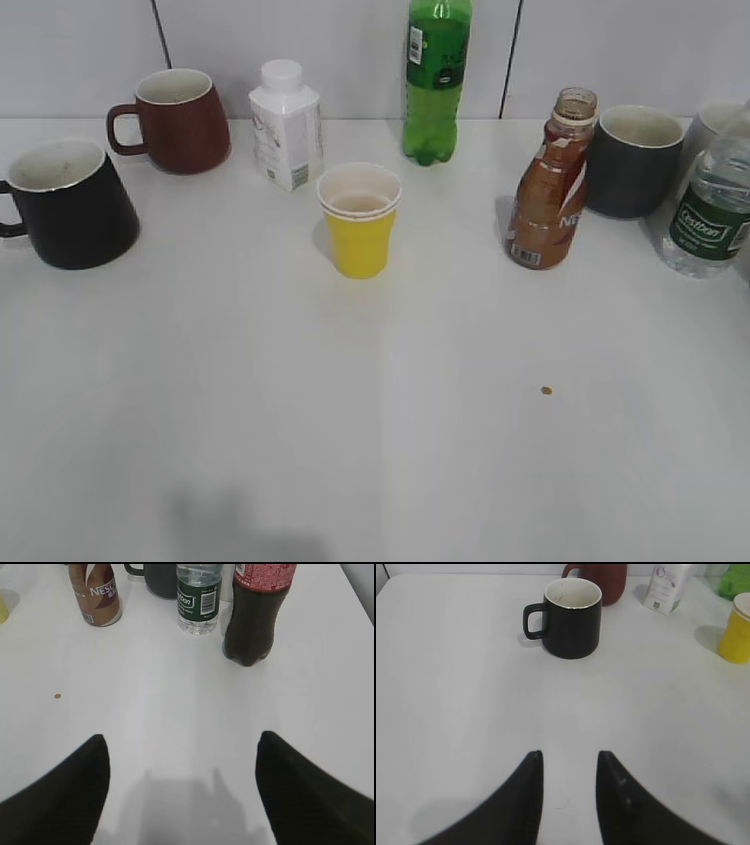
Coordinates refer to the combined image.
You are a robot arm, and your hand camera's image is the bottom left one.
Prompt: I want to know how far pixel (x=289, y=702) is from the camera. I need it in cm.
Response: That's 33.4 cm.

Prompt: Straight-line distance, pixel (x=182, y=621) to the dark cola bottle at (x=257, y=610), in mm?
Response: Approximately 126 mm.

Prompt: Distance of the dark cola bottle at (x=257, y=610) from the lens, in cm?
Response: About 29.7 cm from the camera.

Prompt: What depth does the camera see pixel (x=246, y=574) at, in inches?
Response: About 10.6 in from the camera.

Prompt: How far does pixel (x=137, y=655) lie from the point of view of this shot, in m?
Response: About 0.381 m.

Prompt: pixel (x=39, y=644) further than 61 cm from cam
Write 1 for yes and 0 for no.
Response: 0

